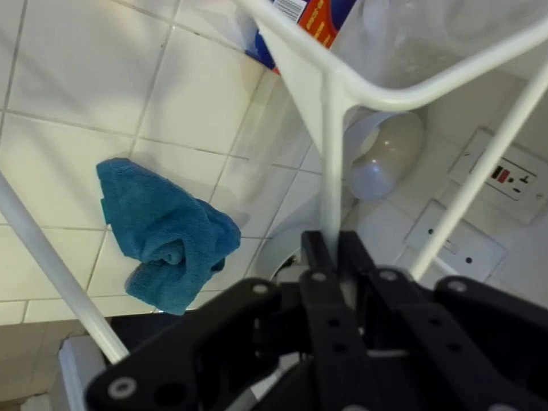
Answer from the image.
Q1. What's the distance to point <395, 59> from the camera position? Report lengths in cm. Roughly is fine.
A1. 49 cm

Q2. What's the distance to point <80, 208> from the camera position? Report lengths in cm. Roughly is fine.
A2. 42 cm

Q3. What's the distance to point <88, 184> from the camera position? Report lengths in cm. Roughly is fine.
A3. 41 cm

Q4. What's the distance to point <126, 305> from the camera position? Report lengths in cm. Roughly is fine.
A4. 54 cm

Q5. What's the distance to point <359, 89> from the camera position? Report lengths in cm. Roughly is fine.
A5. 15 cm

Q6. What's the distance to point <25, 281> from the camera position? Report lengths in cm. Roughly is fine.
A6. 44 cm

